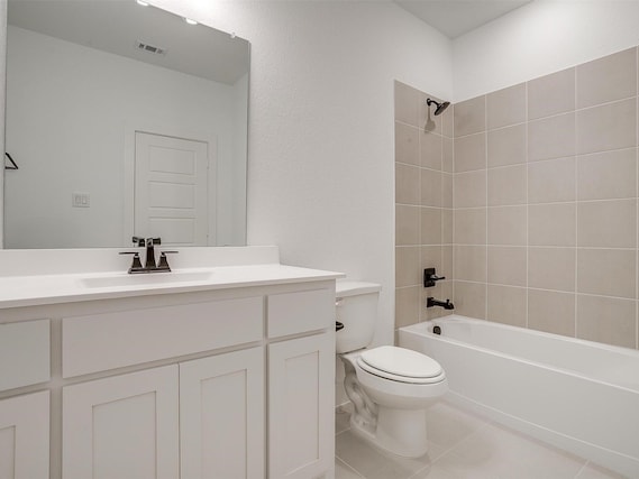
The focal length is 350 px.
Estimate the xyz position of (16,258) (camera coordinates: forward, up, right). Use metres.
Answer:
(1.21, -0.06, -1.03)

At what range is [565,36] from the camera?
2.17 meters

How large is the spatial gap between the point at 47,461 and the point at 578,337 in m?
2.56

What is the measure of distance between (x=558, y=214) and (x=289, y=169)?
5.61ft

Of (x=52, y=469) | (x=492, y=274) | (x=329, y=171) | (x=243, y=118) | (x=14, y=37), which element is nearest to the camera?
(x=52, y=469)

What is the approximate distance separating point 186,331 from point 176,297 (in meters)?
0.10

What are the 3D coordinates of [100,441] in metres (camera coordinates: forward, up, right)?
(0.90, -0.52, -0.56)

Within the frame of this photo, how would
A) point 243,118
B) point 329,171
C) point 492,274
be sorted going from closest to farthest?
point 243,118 < point 329,171 < point 492,274

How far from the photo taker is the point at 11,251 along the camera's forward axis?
1201 millimetres

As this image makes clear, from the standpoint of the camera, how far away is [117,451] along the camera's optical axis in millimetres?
920

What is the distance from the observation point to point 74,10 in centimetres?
133

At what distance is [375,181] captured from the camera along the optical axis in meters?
2.25

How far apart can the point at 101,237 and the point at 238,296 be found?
668 mm

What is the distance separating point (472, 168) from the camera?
104 inches

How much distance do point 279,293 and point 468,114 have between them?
224 centimetres

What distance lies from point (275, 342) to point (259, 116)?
1.12 m

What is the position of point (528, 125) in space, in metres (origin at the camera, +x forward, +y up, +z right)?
(2.32, 0.77, 1.39)

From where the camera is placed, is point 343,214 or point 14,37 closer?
point 14,37

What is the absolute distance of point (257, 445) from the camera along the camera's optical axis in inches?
45.3

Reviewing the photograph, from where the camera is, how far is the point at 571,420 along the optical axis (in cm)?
166

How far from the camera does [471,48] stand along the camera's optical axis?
8.70 ft

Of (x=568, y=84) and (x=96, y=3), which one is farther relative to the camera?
(x=568, y=84)

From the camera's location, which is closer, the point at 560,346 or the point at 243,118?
the point at 243,118
